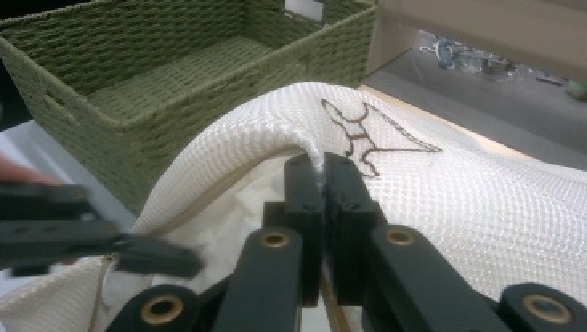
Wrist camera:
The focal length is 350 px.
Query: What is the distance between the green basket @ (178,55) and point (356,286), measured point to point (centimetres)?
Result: roughly 52.4 centimetres
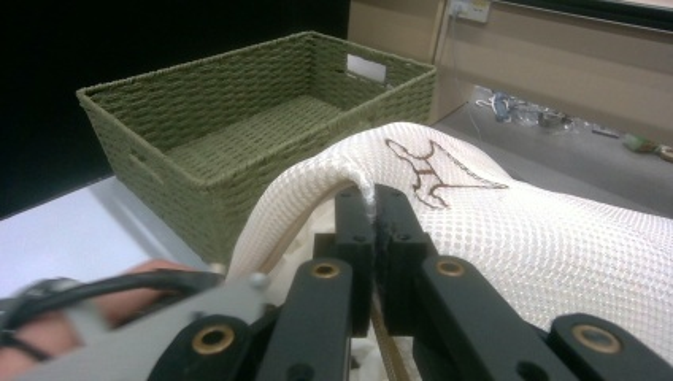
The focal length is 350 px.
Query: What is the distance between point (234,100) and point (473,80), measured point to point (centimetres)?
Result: roughly 128.5 centimetres
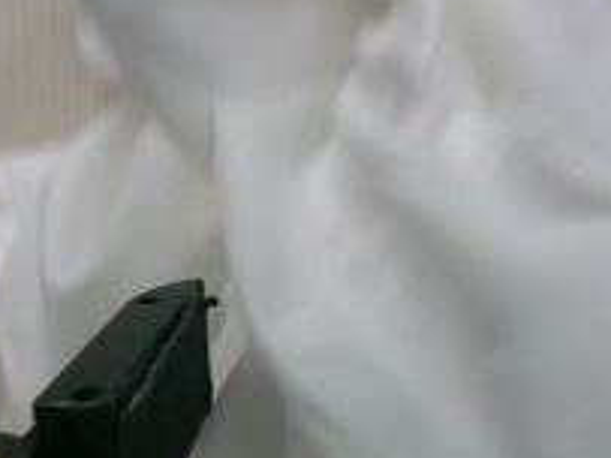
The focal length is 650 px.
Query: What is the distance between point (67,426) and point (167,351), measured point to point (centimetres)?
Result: roughly 1.7 centimetres
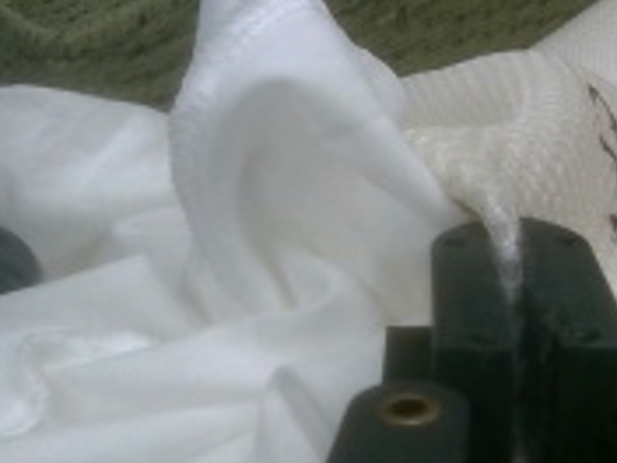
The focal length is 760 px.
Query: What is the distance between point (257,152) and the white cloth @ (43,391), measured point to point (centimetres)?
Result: roughly 7.5 centimetres
